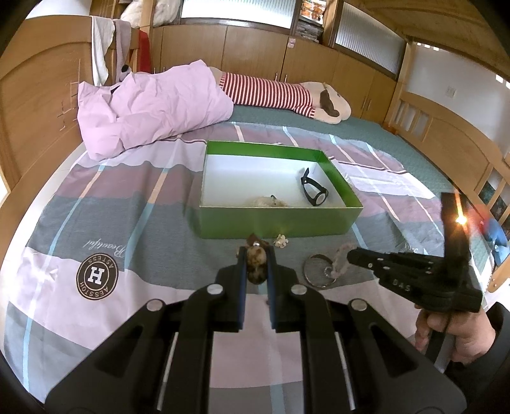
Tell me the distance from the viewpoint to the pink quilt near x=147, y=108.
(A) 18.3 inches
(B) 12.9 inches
(A) 18.3 inches
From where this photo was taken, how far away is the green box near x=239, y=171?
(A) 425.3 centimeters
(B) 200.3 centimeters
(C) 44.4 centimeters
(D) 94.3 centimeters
(C) 44.4 centimeters
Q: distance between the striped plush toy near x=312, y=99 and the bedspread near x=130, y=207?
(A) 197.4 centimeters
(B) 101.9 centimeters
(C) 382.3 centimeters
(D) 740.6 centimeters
(B) 101.9 centimeters
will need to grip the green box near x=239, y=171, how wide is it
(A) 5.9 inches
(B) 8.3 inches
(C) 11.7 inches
(C) 11.7 inches
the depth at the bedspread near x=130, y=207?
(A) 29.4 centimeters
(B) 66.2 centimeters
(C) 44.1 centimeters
(A) 29.4 centimeters
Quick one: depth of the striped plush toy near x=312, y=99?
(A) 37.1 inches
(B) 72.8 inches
(A) 37.1 inches
